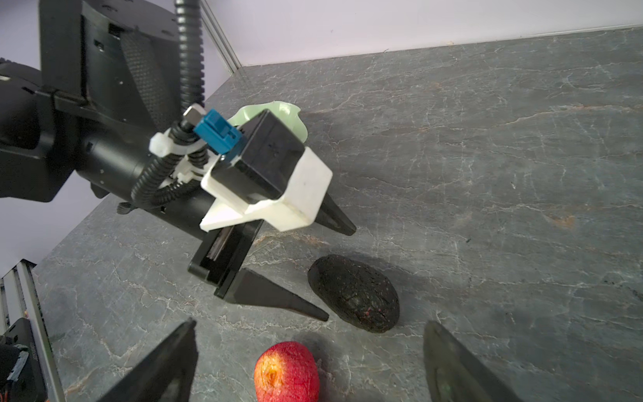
The camera sees the surface at (213, 140) at a depth of eleven centimetres.
Straight-line distance, the surface at (444, 82) to the surface at (202, 216): forty centimetres.
A string stretched from the surface at (424, 134) to the surface at (75, 293) would measure sixty-one centimetres.
distance from the surface at (317, 351) to the surface at (213, 140) is roughly twenty-one centimetres
Seen from the camera, the surface at (350, 145) lies further off than the surface at (317, 351) by about fifteen centimetres.
The surface at (202, 216) is at a depth of eighteen centimetres.
Of the two, the surface at (75, 293) and the surface at (424, 134), the farther is the surface at (75, 293).
The range from the camera to the surface at (444, 82) is forty-one centimetres.
